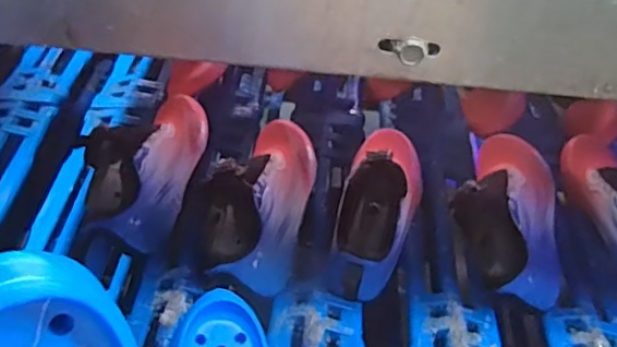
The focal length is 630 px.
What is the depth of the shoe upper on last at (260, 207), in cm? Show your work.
Edges: (287, 119), (246, 286)
Actual span across the view ≈ 19.3 cm
Span in the image = sqrt((287 - 246)^2 + (286 - 119)^2) = 172 px
Depth = focal length * actual span / span in the image = 630 * 19.3 / 172 = 70.7 cm
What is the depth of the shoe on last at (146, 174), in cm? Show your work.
Edges: (162, 103), (162, 247)
Actual span across the view ≈ 16.7 cm
Span in the image = 247 - 103 = 144 px
Depth = focal length * actual span / span in the image = 630 * 16.7 / 144 = 73.1 cm
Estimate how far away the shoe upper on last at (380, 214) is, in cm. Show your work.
Edges: (404, 133), (342, 297)
Actual span across the view ≈ 19.1 cm
Span in the image = sqrt((404 - 342)^2 + (297 - 133)^2) = 175 px
Depth = focal length * actual span / span in the image = 630 * 19.1 / 175 = 68.8 cm
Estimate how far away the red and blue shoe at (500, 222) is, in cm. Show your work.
Edges: (509, 133), (522, 300)
Actual span across the view ≈ 18.9 cm
Span in the image = sqrt((522 - 509)^2 + (300 - 133)^2) = 168 px
Depth = focal length * actual span / span in the image = 630 * 18.9 / 168 = 70.9 cm
